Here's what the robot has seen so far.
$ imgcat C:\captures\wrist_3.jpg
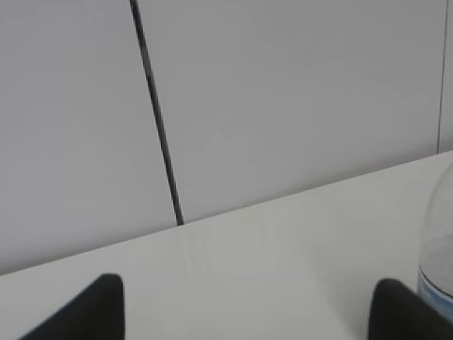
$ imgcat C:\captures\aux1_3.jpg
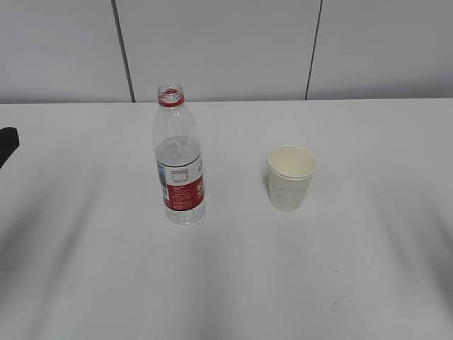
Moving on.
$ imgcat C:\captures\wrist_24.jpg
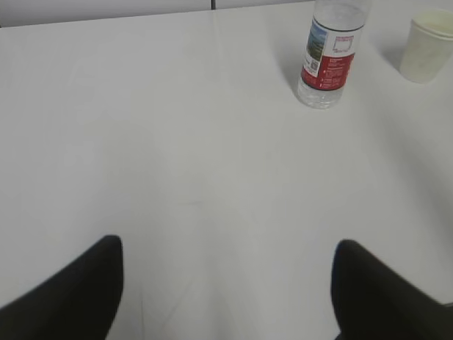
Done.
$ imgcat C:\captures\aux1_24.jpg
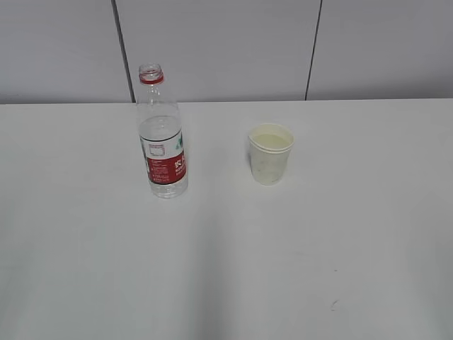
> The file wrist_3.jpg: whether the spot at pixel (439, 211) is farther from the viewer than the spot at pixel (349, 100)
Nope
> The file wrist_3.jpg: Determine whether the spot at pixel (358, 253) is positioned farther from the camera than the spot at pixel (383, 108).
Nope
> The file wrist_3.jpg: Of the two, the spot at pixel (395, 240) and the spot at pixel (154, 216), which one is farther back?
The spot at pixel (154, 216)
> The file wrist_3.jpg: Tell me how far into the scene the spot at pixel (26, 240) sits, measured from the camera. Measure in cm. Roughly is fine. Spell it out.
Fifty-five centimetres
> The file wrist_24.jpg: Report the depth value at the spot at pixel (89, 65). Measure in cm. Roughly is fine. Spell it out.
Fifty-seven centimetres
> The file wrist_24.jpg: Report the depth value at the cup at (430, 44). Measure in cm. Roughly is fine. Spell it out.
Forty-nine centimetres
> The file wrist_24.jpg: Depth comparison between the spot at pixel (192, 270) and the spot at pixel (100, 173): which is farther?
The spot at pixel (100, 173)
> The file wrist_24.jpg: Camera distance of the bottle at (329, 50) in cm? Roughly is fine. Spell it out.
Forty-three centimetres
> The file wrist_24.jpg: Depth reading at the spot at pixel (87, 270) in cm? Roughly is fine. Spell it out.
Nine centimetres
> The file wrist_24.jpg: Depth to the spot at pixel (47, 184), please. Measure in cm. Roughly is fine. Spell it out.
Forty-three centimetres
